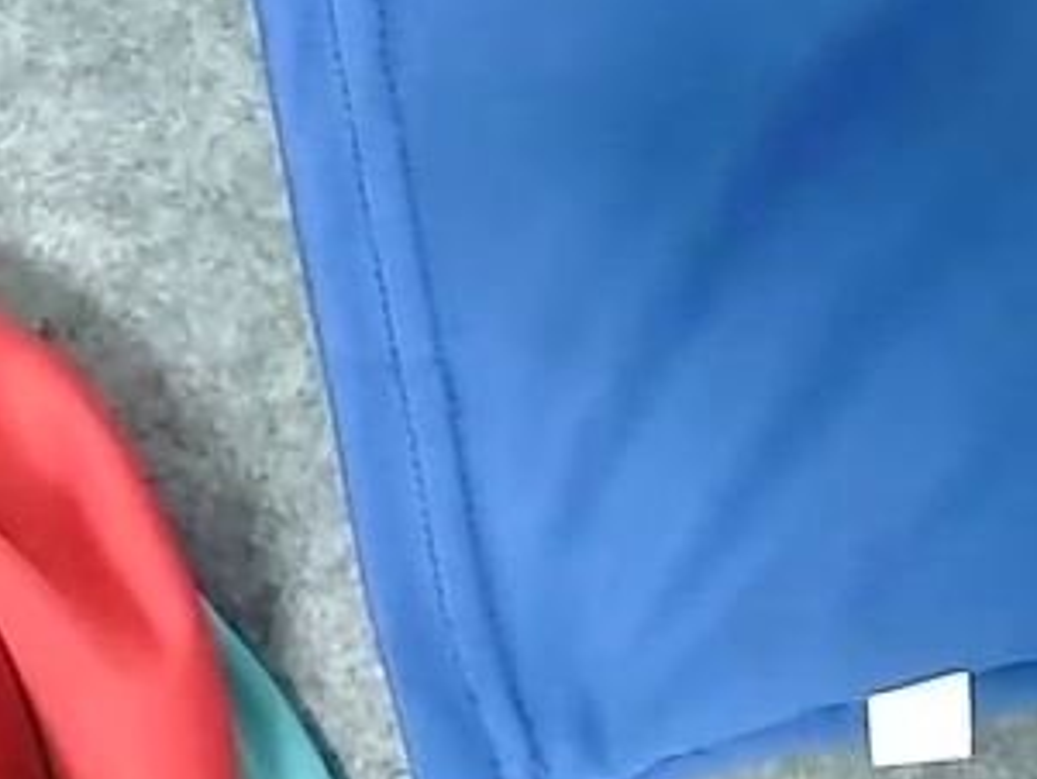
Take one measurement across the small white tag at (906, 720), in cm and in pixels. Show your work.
True size ≈ 1.5 cm
Edge pixels: (869, 720), (973, 720)
Size in pixels = 973 − 869 = 104 px
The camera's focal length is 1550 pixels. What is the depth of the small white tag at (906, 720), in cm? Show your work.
Distance = focal length × true size / size in pixels = 1550 × 1.5 / 104 = 22.4 cm
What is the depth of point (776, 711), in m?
0.24
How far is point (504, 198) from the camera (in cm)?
23.4
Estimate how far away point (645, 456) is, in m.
0.23
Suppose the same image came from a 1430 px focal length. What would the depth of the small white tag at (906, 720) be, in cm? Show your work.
Distance = focal length × true size / size in pixels = 1430 × 1.5 / 104 = 20.6 cm
